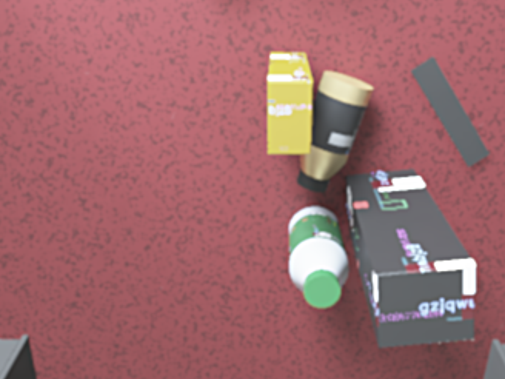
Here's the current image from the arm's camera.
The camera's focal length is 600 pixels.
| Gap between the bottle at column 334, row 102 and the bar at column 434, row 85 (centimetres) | 4 centimeters |
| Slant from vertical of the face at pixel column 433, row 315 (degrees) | 90 deg |
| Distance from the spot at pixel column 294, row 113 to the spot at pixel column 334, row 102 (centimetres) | 11 centimeters |
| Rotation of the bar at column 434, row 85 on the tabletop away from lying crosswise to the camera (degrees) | 55 deg |
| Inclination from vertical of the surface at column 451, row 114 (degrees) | 90 deg |
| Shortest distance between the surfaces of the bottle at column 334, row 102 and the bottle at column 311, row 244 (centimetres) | 3 centimeters |
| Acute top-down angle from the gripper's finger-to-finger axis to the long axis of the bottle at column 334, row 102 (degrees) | 74 deg |
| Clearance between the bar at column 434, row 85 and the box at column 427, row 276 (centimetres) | 4 centimeters |
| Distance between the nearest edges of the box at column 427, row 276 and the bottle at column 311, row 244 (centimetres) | 1 centimeter |
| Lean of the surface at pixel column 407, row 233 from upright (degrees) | 0 deg |
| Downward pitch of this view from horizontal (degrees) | 69 deg |
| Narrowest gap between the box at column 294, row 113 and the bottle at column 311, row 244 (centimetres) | 10 centimeters |
